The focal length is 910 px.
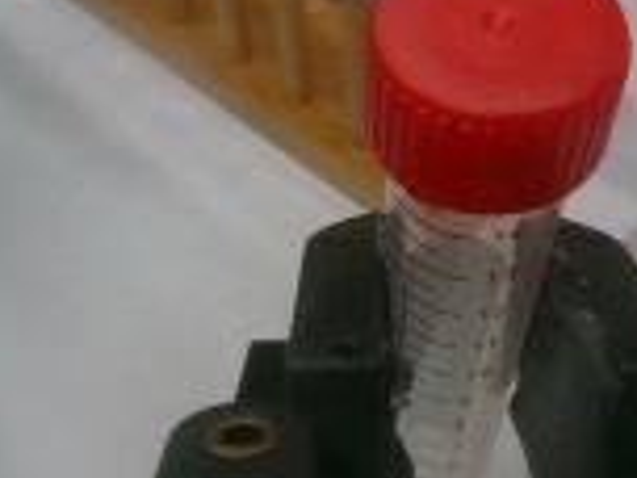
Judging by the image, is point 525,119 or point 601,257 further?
point 601,257

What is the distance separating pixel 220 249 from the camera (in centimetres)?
28.1

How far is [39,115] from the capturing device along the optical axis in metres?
0.325

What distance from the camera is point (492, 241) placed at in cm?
7.4

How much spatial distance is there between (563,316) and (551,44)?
1.23 inches

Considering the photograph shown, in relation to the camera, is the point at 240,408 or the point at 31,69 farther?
the point at 31,69

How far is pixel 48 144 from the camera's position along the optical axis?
1.032 ft

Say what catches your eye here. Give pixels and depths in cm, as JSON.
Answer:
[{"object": "tube", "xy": [496, 69], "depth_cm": 6.0}]

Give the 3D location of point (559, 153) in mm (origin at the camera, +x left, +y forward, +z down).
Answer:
(-17, 62, -6)

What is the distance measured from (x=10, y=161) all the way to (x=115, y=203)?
0.043m

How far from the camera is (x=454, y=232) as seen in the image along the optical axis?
0.073 m

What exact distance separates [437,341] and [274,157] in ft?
0.729

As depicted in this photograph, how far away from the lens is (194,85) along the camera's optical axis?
326 millimetres

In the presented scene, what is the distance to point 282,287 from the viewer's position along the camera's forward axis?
0.891ft

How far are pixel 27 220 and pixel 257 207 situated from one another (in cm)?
7.3

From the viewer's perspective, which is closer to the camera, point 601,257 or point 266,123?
point 601,257

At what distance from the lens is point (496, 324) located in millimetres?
86

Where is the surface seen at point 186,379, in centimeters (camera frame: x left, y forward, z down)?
(3.6, 25.3, 3.9)
